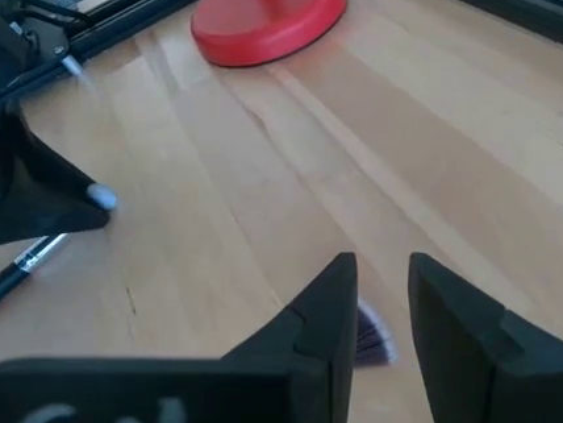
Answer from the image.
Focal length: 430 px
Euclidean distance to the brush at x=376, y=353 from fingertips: 9 cm
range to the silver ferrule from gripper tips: 28 cm
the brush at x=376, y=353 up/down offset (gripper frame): 7 cm down
